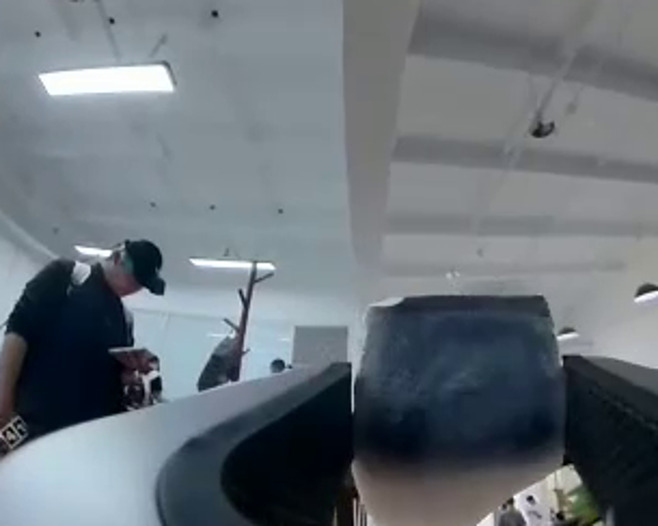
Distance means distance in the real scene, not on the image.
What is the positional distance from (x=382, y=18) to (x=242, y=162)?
3653 mm

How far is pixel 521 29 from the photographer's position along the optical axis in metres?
1.913

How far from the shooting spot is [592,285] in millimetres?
6439

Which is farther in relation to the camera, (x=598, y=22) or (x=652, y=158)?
(x=652, y=158)

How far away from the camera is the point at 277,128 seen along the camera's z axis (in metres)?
3.587

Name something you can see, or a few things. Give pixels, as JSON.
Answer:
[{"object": "small dark grey block", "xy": [454, 384]}]

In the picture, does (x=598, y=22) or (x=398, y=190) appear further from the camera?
(x=398, y=190)

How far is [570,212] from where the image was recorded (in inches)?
164.16

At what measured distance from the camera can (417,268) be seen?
6469 millimetres

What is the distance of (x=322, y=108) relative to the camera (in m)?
3.212

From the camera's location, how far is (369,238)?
87.01 inches

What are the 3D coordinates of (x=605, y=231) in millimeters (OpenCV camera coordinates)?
(4808, -415, 4385)

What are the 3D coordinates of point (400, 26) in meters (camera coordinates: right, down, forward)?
(0.171, -0.727, 0.844)

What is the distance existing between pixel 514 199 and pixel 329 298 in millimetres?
3828

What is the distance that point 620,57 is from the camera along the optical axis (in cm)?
176.7

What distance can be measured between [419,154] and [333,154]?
1.034 meters

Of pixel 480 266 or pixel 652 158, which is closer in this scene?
pixel 652 158

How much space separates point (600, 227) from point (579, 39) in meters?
4.052
